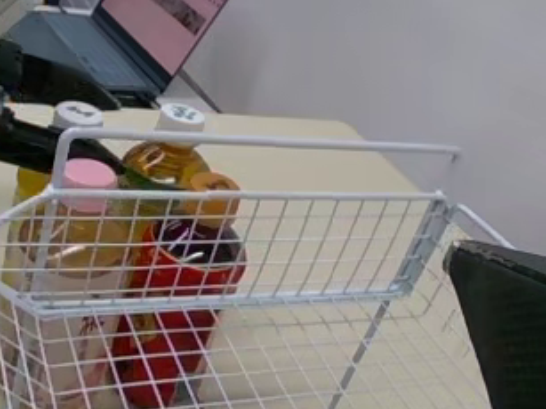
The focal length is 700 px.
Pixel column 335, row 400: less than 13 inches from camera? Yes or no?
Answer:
no
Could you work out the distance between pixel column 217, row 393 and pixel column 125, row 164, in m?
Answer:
The distance is about 0.157 metres.
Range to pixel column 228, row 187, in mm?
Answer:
It's roughly 368 millimetres from the lens.
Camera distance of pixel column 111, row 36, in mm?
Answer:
I'd estimate 1223 millimetres.
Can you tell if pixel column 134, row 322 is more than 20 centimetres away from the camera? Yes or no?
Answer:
yes
